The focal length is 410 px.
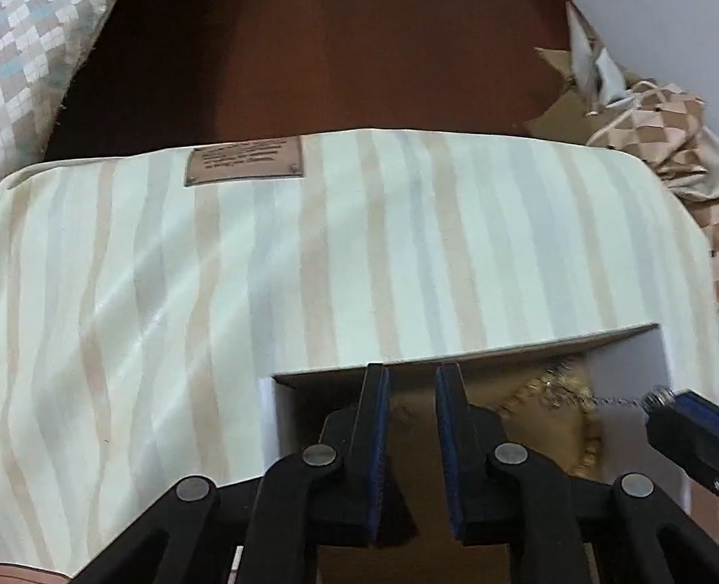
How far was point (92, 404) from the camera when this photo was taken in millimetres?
194

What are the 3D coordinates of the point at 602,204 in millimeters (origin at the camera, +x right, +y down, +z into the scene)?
(168, -60, 245)

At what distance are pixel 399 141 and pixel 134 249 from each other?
0.584 ft

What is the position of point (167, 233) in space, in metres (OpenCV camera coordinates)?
(-0.113, -0.032, 0.222)

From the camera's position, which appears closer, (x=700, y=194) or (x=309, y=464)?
(x=309, y=464)

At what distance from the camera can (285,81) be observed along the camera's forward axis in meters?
0.812

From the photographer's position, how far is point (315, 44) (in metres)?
0.849

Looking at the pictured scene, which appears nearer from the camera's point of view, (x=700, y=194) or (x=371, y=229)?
(x=371, y=229)

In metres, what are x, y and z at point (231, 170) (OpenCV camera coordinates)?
(-0.079, -0.072, 0.236)

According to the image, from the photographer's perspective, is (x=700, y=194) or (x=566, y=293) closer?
(x=566, y=293)

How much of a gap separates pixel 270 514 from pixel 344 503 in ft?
0.049

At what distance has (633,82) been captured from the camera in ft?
2.102

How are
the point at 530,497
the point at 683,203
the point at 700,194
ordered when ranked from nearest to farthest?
1. the point at 530,497
2. the point at 700,194
3. the point at 683,203

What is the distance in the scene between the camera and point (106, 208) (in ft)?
0.750

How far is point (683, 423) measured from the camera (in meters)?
0.100

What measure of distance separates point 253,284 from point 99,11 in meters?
0.443

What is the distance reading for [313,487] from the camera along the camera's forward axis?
0.251 feet

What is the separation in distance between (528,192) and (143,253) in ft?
0.796

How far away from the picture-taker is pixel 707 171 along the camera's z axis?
1.606ft

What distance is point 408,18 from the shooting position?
2.953 feet

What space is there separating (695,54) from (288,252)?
93.7cm

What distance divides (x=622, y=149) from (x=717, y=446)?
0.569m

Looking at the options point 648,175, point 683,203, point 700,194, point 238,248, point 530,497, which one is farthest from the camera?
point 683,203
